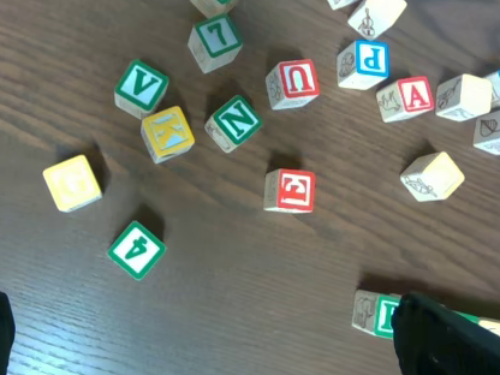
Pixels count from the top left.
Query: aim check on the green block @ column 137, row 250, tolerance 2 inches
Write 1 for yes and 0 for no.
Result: 0
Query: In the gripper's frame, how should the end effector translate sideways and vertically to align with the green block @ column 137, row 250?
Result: left by 4.2 centimetres and down by 9.0 centimetres
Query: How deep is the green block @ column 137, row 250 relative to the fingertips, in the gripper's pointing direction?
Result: 14.7 centimetres
